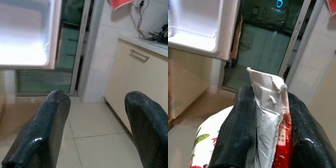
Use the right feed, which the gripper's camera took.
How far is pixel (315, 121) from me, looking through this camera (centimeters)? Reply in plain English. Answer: From the viewpoint of this photo, pixel (315, 121) is 6.3 centimeters away.
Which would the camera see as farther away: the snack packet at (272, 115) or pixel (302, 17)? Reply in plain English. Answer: From the camera's viewpoint, the farther of the snack packet at (272, 115) and pixel (302, 17) is pixel (302, 17).
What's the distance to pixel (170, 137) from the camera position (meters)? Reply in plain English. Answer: Pixel (170, 137) appears at a camera distance of 0.957 meters.
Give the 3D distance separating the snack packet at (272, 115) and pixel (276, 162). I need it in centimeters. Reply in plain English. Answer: A straight line from the snack packet at (272, 115) to pixel (276, 162) would be 2.2 centimeters long.
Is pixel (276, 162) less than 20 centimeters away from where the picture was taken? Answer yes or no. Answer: Yes.
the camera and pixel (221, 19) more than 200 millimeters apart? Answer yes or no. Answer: Yes.
